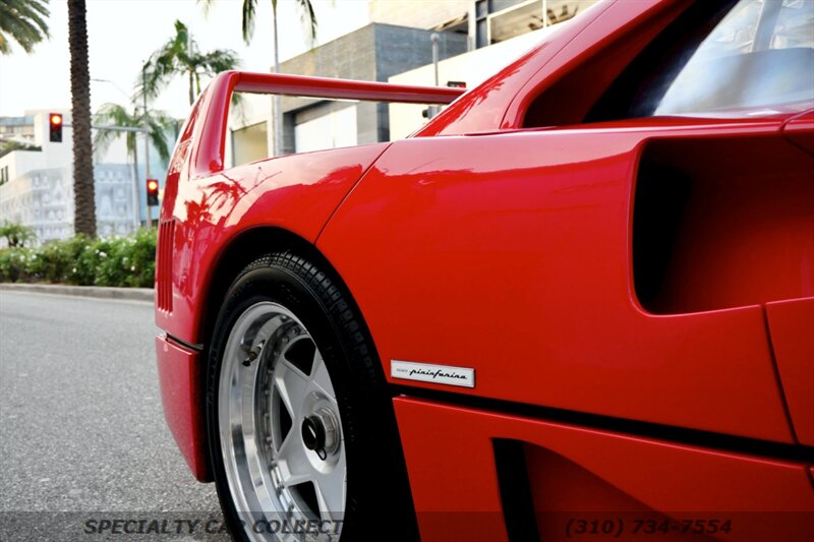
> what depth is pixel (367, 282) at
Around 7.4 feet.
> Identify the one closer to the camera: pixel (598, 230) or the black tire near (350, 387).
Looks like pixel (598, 230).
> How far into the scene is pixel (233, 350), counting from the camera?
I'd say 8.7 feet.
